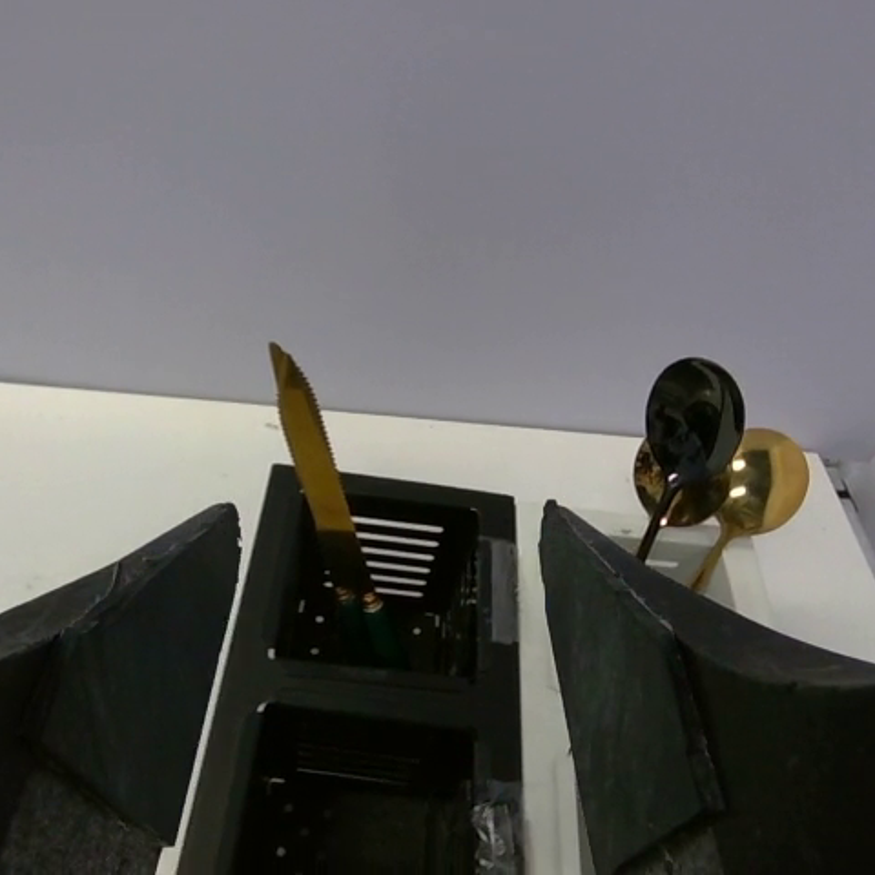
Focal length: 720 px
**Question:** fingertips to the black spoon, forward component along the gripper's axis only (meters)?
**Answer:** about 0.098 m

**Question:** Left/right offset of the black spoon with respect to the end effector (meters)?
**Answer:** right: 0.111 m

